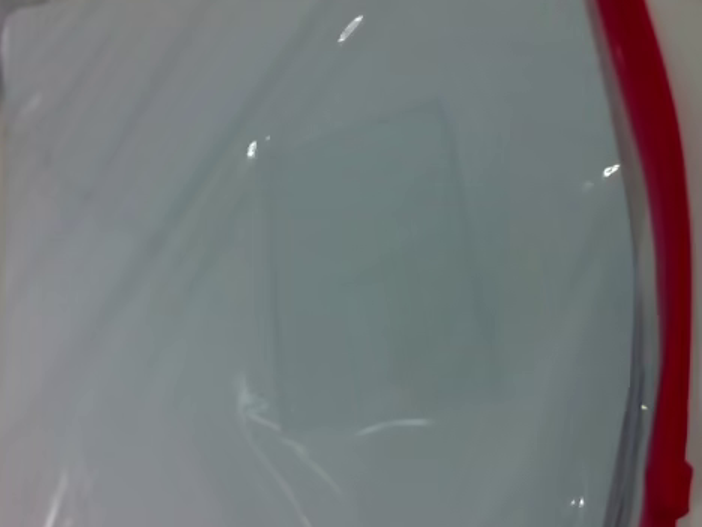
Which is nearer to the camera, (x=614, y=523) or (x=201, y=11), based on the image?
(x=614, y=523)

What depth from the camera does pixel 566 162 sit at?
250 mm

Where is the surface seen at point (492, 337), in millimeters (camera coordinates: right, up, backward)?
(37, -19, -240)

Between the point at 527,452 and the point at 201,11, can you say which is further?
the point at 201,11

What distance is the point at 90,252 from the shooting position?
32.5 cm

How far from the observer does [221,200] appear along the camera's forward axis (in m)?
0.30

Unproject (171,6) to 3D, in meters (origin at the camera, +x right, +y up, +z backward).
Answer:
(-0.068, 0.097, -0.350)

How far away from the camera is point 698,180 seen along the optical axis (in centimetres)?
23.1

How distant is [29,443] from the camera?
308 millimetres

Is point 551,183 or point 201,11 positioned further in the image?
point 201,11

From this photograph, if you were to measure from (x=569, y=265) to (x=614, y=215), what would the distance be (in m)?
0.02

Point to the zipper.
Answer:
(674, 308)

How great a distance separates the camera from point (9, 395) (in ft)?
1.05

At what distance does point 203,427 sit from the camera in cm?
27.5

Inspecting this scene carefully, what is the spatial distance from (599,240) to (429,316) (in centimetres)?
4.8

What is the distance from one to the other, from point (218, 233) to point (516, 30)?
0.11 m

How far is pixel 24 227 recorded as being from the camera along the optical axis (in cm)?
34.5

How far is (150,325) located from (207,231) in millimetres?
36

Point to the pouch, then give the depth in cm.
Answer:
(314, 308), 26.9 cm
